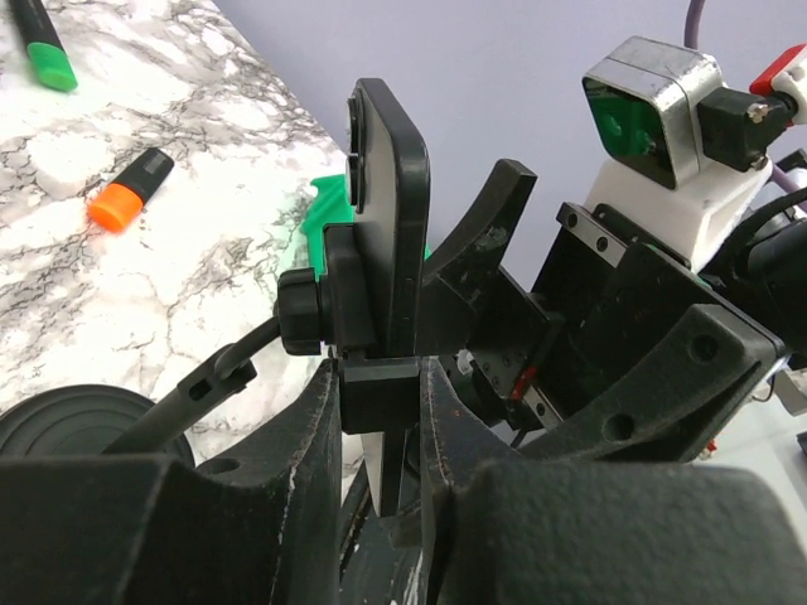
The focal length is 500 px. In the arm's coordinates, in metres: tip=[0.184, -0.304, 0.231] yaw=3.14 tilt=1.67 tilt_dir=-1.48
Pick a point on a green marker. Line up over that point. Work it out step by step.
Green marker: pixel (43, 44)
Going straight down, the gripper lands at: (101, 569)
Gap right in the picture ~ -0.208 m
Gap up in the picture ~ 0.331 m
Picture right, in the arm's axes = (cos(yaw), sin(yaw)) = (cos(3.14), sin(3.14)) = (-1.000, 0.002)
Picture up, in the arm's axes = (-sin(yaw), cos(yaw)) = (-0.002, -1.000)
Move = gap right * picture right + gap up * picture up = -0.208 * (-1.000, 0.002) + 0.331 * (-0.002, -1.000) = (0.207, -0.331) m
Target = tip + move = (0.184, -0.304) + (0.207, -0.331) = (0.391, -0.635) m
Length of the move = sqrt(0.207**2 + (-0.331)**2) = 0.390 m
Lined up already (within 0.02 m)? 0.390 >= 0.02, so no
